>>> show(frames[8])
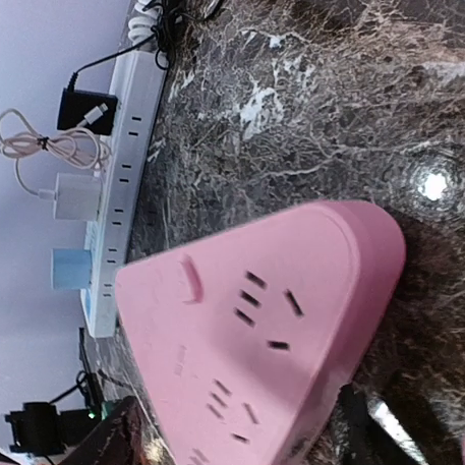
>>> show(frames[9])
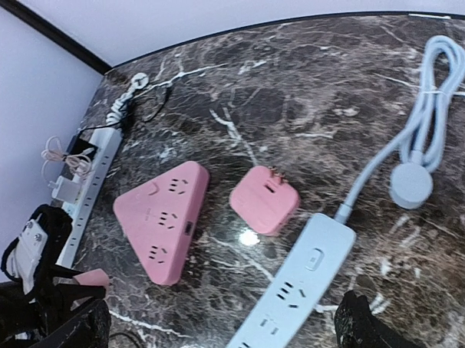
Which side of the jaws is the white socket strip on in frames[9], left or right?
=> right
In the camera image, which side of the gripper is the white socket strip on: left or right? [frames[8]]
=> left
